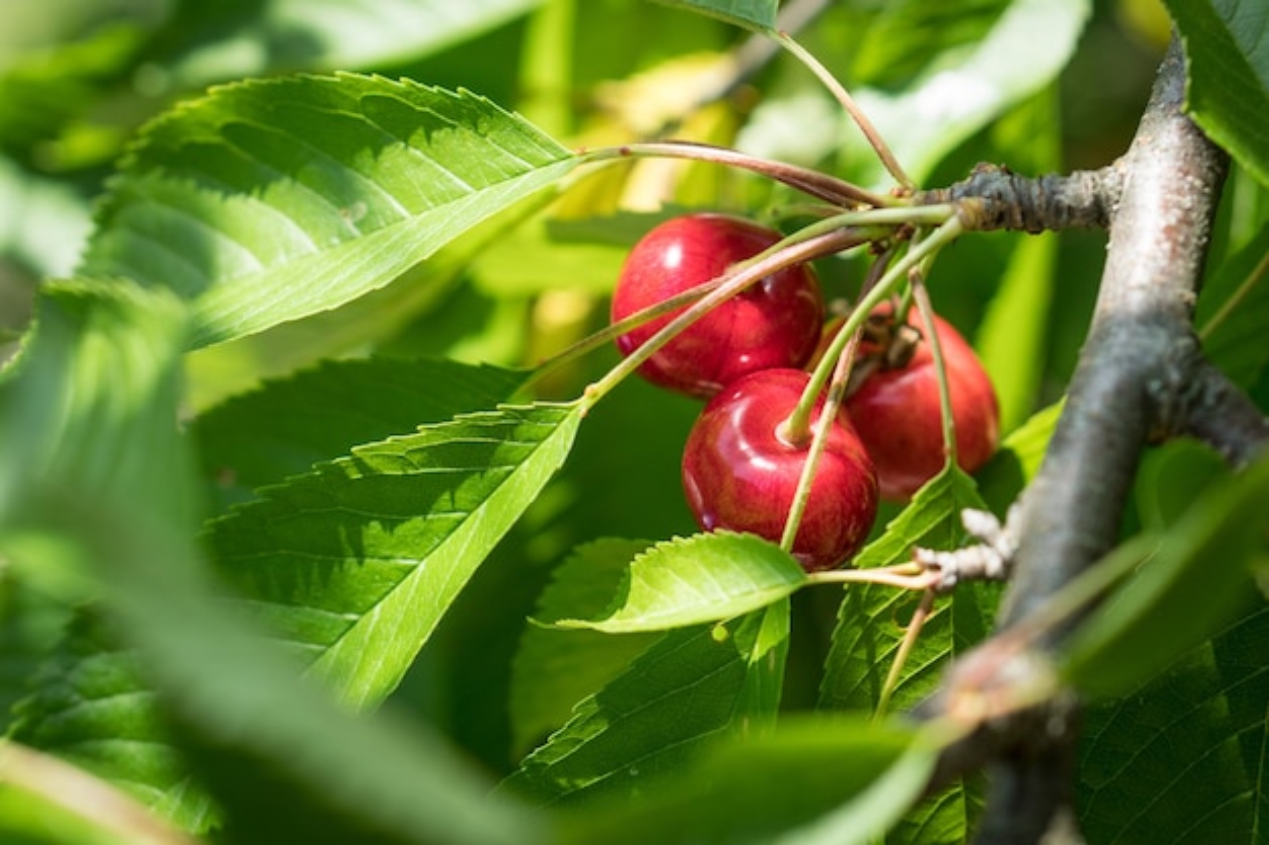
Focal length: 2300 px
how far apart the cherry cluster @ (x=775, y=383) and the brown branch @ (x=1095, y=434)
Measure in millimeters.
Answer:
50 mm
I'd like the distance from the camera to the brown branch @ (x=1095, y=434). Measure in millimeters.
Answer:
218 mm
How far from the camera would you say the green leaf @ (x=311, y=193) is in millimeters?
Answer:
276 mm
Tell me how far into the scene the cherry cluster sits, measured from the camera. Measure in millimeters.
Answer:
259 mm
Along the viewing direction, how far away is the red cherry @ (x=728, y=325) in millimeters?
Answer:
264 mm
